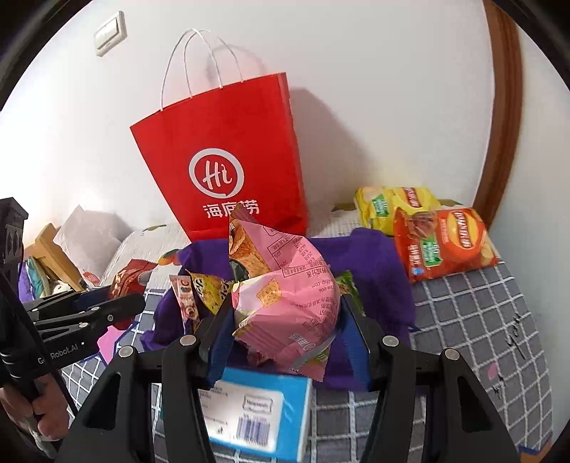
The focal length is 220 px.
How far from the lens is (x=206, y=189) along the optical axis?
30.8cm

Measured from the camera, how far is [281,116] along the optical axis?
232 mm

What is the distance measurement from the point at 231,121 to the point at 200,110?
0.044 metres

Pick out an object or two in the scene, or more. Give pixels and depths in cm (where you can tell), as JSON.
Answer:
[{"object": "blue-and-white rectangular box", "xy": [257, 413], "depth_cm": 15.2}, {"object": "orange-red crisp bag", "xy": [445, 242], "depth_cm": 26.7}, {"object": "puffy pink cracker bag", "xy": [288, 281], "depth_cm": 9.8}, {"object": "yellow crisp bag", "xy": [395, 204], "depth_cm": 34.1}, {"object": "grey checked bed cover", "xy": [473, 313]}]

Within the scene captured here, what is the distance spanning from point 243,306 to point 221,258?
0.281 metres

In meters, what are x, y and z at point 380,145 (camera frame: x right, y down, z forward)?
(0.176, -0.187, 0.366)

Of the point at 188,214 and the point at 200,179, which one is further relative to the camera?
the point at 188,214

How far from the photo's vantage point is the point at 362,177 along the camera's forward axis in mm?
417

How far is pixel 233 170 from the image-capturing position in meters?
0.282

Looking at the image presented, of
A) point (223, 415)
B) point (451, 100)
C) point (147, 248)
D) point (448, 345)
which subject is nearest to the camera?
point (223, 415)

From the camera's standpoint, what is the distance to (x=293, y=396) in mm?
161

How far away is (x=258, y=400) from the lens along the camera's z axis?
0.528ft

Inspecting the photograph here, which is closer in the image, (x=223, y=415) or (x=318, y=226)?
(x=223, y=415)

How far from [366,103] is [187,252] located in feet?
1.349

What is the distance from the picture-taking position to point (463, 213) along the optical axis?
0.272m

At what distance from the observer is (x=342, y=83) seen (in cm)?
29.2

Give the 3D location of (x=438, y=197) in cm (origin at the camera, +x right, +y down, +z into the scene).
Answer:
(36.2, -11.0, 43.5)

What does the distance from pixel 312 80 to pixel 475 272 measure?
1.381 ft
